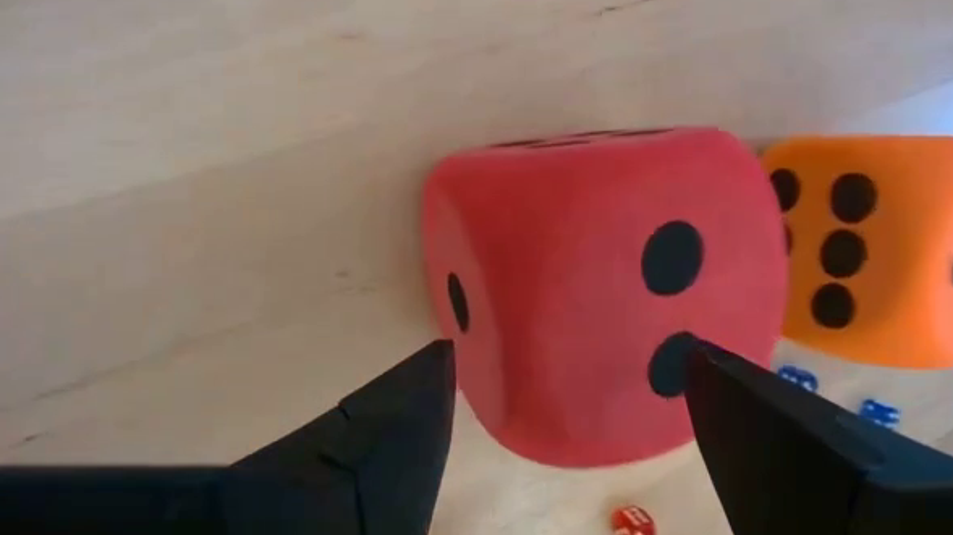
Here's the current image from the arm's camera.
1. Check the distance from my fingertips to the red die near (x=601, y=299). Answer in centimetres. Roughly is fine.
roughly 2 centimetres
